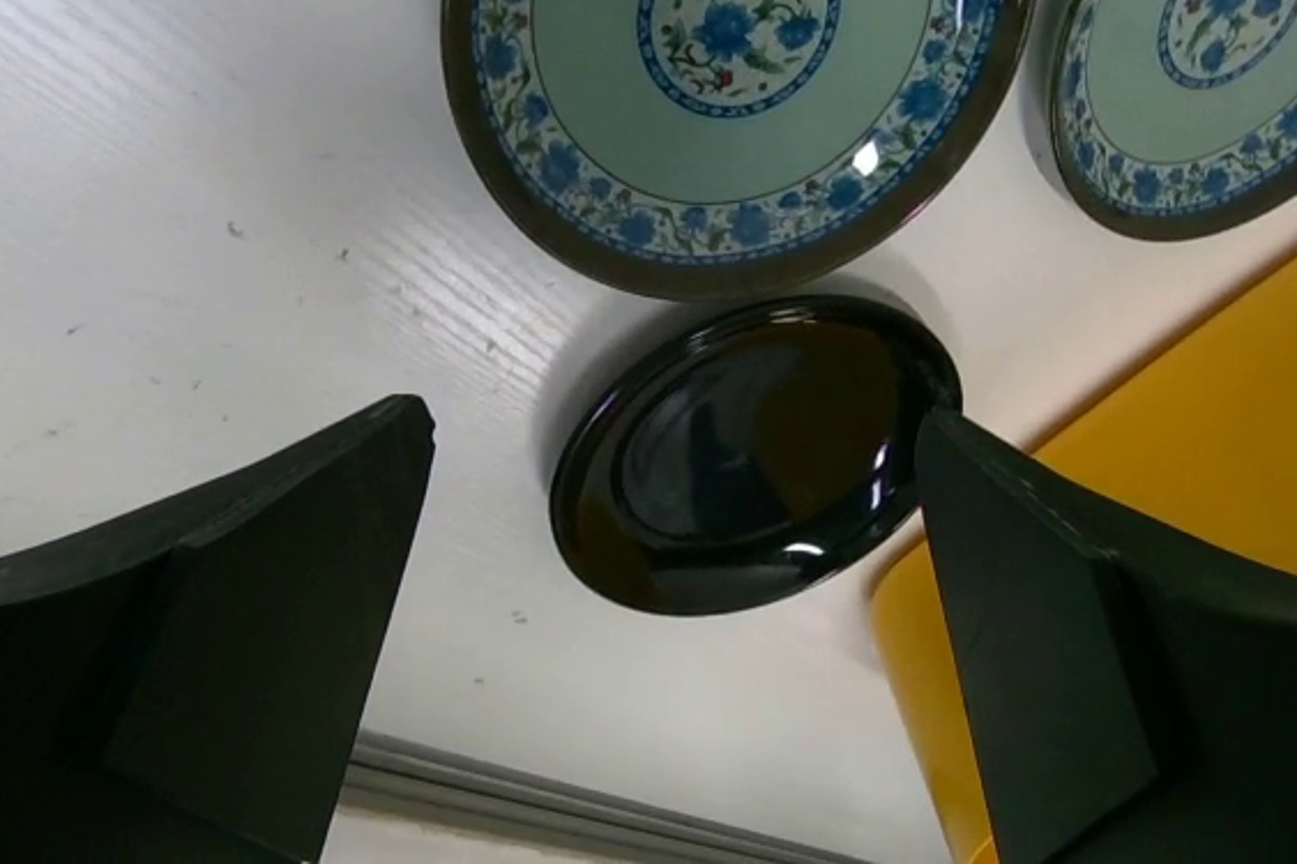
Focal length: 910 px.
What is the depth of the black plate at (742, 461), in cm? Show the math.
True size: about 14.6 cm
Edge pixels: (563, 552), (951, 358)
Apparent size = sqrt((951 - 563)^2 + (552 - 358)^2) = 434 px
Depth = focal length * true size / apparent size = 910 * 14.6 / 434 = 30.6 cm
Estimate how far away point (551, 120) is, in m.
0.23
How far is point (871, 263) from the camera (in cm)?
29.4
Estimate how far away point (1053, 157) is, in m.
0.27
